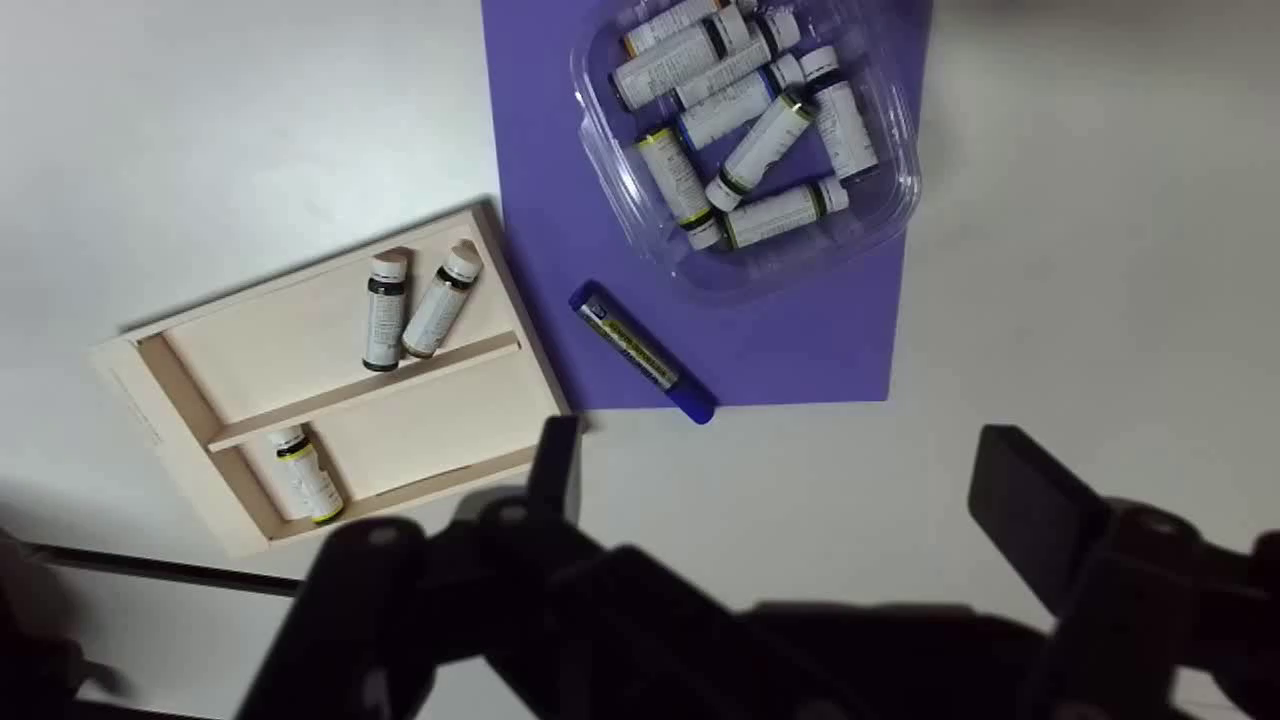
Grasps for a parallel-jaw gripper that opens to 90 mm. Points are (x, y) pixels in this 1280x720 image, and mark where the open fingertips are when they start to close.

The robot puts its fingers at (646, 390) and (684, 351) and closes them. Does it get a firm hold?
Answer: Yes

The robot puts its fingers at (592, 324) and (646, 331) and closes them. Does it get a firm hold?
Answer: No

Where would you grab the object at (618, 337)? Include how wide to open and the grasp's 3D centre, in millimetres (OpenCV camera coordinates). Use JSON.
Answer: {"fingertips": [[626, 369], [665, 334]], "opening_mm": 38, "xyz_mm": [1, -8, 506]}

